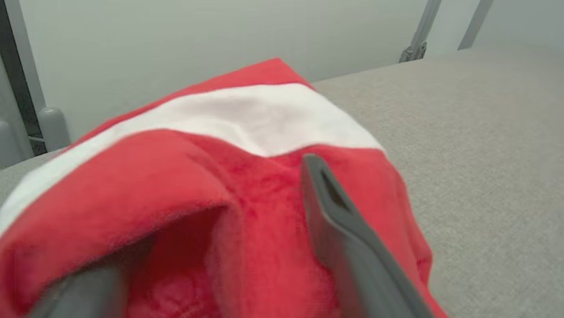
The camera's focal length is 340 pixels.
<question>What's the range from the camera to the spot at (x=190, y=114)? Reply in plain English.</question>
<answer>It's roughly 11.9 centimeters from the lens.</answer>
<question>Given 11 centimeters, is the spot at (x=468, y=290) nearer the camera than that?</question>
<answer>No.</answer>
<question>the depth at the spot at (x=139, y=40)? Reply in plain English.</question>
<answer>55.5 centimeters.</answer>
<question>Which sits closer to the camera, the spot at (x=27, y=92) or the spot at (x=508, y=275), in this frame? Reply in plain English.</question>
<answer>The spot at (x=508, y=275) is closest.</answer>
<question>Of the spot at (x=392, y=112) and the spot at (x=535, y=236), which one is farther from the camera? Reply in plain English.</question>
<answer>The spot at (x=392, y=112) sits farther back.</answer>
